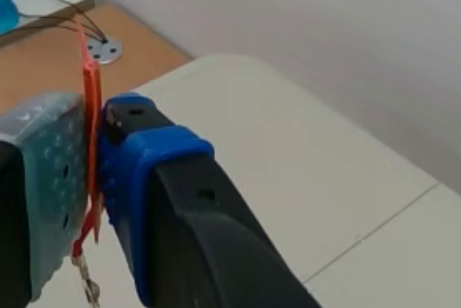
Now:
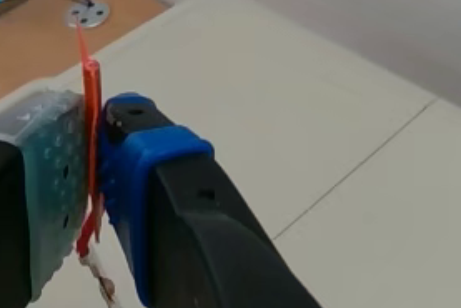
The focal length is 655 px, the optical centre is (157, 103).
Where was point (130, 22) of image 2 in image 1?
[142, 63]
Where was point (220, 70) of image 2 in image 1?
[234, 130]
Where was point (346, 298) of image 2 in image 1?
out of view
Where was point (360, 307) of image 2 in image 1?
out of view
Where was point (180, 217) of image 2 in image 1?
on the gripper
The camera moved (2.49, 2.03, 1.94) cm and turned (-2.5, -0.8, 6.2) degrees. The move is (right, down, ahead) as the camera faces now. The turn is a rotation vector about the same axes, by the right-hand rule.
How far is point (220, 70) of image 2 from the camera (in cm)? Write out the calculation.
In image 1: (234, 130)
Lens distortion: small
Corrected for the turn = (234, 130) rotated by (2.5, 0.8, -6.2) degrees = (244, 93)
Parallax in x = 244 - 220 = 24 px
Pixels from centre = 244 - 157 = 87 px
Depth = (focal length · move right - pixels from centre · move ahead) / parallax = (655 · 2.49 - 87 · 1.94) / 24 = (1630.95 - 168.78) / 24 = 1462.17 / 24 = 60.9 cm
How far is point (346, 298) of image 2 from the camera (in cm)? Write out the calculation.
In image 1: out of view, so can't triangulate
Estimated depth ≈ 42.6 cm
